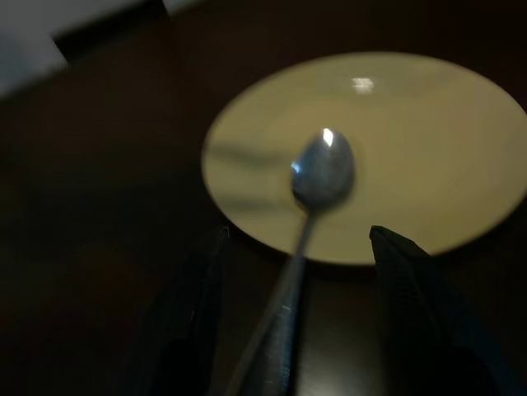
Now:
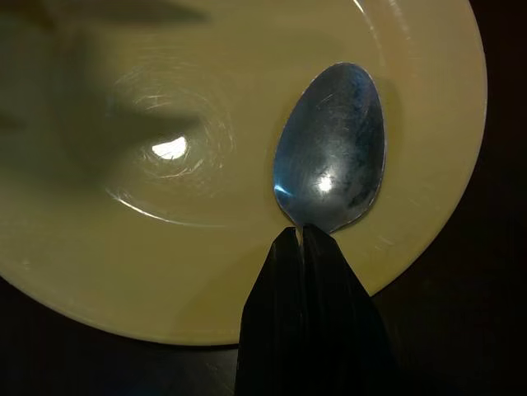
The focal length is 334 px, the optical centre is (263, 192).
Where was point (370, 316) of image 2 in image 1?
on the gripper
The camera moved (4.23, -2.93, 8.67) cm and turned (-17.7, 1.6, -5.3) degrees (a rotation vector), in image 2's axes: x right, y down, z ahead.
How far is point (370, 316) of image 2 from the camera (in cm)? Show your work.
Same point in image 1: it moves with the camera, so can't triangulate
Depth ≈ 7.9 cm
